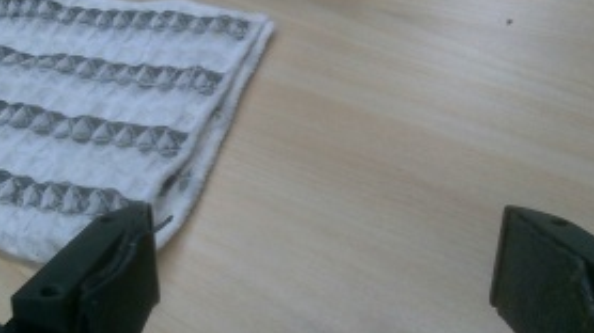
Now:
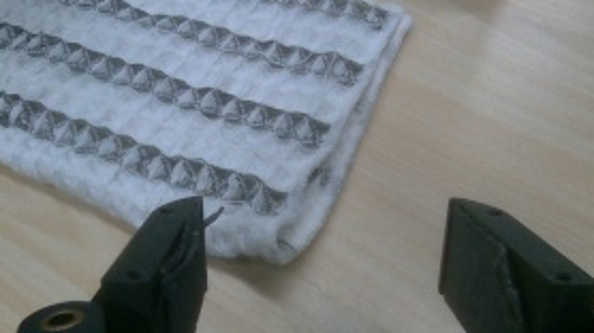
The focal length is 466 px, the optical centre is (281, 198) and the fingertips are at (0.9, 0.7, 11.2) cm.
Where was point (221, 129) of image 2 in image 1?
[90, 151]
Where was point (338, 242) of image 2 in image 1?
[198, 240]
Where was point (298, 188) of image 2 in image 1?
[153, 195]
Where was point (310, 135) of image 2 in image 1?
[171, 145]
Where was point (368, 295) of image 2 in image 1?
[229, 289]
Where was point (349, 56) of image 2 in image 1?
[211, 68]
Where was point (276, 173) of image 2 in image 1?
[134, 184]
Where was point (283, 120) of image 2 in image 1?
[146, 135]
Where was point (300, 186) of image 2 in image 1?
[155, 193]
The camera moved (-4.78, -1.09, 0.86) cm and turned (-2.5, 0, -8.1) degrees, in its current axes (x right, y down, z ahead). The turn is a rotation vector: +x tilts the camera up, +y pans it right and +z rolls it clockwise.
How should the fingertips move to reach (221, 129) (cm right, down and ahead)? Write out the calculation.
Match in image 1: (90, 151)
Lens distortion: small
Without the rotation = (90, 151) rotated by (2.5, 0, 8.1) degrees = (99, 104)
Parallax in x = 99 − 221 = -122 px
Pixels from centre = 99 − 281 = -182 px
Depth = (focal length × move right − pixels from centre × move ahead) / parallax = (466 × (-4.78) − (-182) × 0.86) / (-122) = (-2227.48 − (-156.52)) / (-122) = -2070.96 / (-122) = 17.0 cm
Right of the camera = (x − centre x) × depth / focal length = (221 − 281) × 17.0 / 466 = -2.2 cm
Down from the camera = (y − centre y) × depth / focal length = (129 − 198) × 17.0 / 466 = -2.5 cm
Offset = (right, down, depth) − fingertips = (-2.2, -2.5, 17.0) − (0.9, 0.7, 11.2) = (-3.1, -3.2, 5.8) cm
If I closed now, would that point be between the fingertips? no
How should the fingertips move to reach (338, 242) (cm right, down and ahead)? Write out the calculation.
Match in image 1: (198, 240)
Lens distortion: small
Without the rotation = (198, 240) rotated by (2.5, 0, 8.1) degrees = (195, 208)
Parallax in x = 195 − 338 = -143 px
Pixels from centre = 195 − 281 = -86 px
Depth = (focal length × move right − pixels from centre × move ahead) / parallax = (466 × (-4.78) − (-86) × 0.86) / (-143) = (-2227.48 − (-73.96)) / (-143) = -2153.52 / (-143) = 15.1 cm
Right of the camera = (x − centre x) × depth / focal length = (338 − 281) × 15.1 / 466 = 1.8 cm
Down from the camera = (y − centre y) × depth / focal length = (242 − 198) × 15.1 / 466 = 1.4 cm
Offset = (right, down, depth) − fingertips = (1.8, 1.4, 15.1) − (0.9, 0.7, 11.2) = (0.9, 0.7, 3.9) cm
If I closed now, would that point be between the fingertips? no
